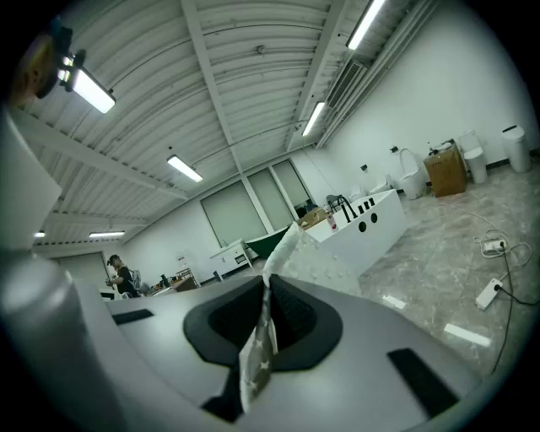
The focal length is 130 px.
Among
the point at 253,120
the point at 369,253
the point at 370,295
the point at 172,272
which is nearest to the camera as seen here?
the point at 370,295

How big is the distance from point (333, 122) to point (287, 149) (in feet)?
5.65

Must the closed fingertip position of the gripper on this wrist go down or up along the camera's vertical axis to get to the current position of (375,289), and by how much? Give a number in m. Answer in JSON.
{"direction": "down", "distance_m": 0.671}

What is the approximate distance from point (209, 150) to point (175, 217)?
2.86m

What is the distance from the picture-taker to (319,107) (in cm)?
224.4

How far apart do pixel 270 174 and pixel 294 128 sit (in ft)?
5.92

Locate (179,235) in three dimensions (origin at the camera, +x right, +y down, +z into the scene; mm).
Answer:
(-3140, 814, 3876)

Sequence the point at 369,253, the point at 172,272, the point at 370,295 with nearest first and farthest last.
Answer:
the point at 370,295
the point at 369,253
the point at 172,272

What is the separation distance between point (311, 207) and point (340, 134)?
2.71m

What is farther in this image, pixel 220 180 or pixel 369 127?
pixel 220 180

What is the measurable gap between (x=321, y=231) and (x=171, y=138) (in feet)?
9.27

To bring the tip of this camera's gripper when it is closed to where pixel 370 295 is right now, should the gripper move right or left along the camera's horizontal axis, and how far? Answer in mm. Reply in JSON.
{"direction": "right", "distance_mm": 930}

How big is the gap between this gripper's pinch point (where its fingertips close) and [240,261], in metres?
3.76

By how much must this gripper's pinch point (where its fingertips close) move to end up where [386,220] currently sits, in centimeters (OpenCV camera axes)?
(144.0, 4.4, 110.6)

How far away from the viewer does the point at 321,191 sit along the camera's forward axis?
14.365ft

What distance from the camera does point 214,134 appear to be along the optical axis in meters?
2.24

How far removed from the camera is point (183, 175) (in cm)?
288.8

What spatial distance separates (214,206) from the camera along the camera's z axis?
4.21 m

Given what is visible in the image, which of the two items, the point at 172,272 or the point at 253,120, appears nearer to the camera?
the point at 253,120

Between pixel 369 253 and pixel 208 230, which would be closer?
pixel 369 253

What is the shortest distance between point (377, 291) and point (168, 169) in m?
4.00

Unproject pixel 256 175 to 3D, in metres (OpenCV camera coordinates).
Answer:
(-0.432, -1.356, 4.453)

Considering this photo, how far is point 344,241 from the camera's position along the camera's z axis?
1.15 m

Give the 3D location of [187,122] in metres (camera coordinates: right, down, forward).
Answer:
(-1.350, -1.498, 1.634)

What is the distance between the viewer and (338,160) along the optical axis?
4299 millimetres

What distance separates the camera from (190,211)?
158.29 inches

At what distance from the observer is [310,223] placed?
2.78 metres
